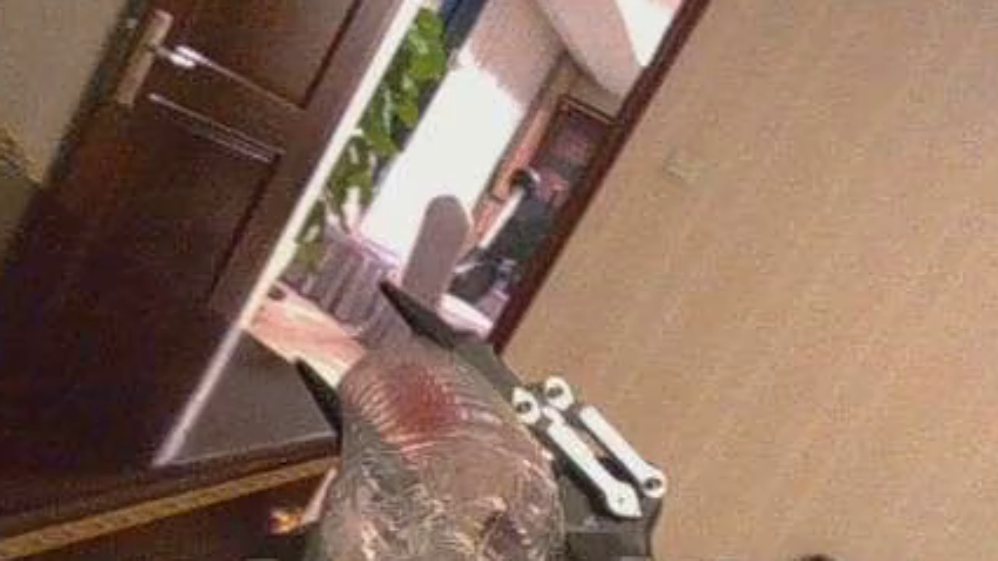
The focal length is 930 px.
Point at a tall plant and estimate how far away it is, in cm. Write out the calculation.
Pixel: (419, 64)
Edges: (308, 267), (442, 22)
Size in the image = √((442 - 308)² + (267 - 22)²) = 279 px
True size ≈ 110.9 cm
Distance = focal length × true size / size in the image = 930 × 110.9 / 279 = 369.7 cm
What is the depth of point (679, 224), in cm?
249.3
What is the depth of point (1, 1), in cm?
242.5
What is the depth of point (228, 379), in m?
0.708
